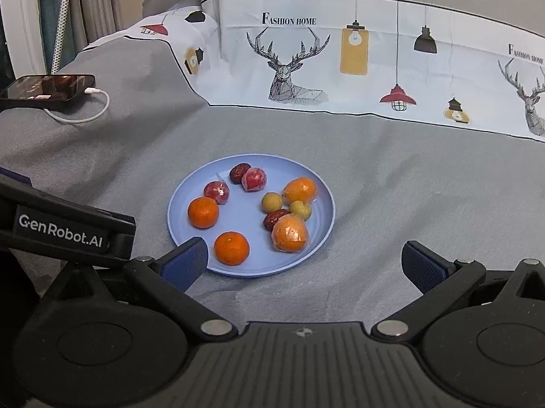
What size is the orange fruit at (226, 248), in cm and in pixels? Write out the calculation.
True size ≈ 3.7 cm
Edges: (214, 248), (249, 248)
Size in pixels = 249 - 214 = 35 px
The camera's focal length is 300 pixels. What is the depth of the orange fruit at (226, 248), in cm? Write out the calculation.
Depth = focal length * true size / size in pixels = 300 * 3.7 / 35 = 31.7 cm
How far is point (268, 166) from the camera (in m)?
0.430
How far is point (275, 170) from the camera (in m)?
0.427
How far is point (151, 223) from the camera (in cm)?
32.6
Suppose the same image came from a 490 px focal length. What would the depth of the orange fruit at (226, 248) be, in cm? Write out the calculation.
Depth = focal length * true size / size in pixels = 490 * 3.7 / 35 = 51.8 cm
